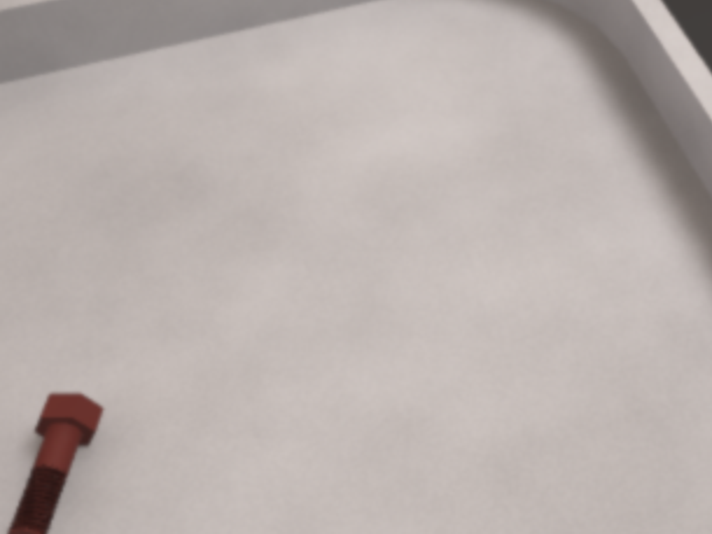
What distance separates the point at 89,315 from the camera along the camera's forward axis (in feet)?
0.792

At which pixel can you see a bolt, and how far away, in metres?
[52, 462], 0.212 metres

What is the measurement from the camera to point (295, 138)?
0.266 metres

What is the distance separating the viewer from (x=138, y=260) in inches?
9.81

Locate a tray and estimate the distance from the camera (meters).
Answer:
(295, 355), 0.227 meters

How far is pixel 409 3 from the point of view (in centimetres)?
29.3
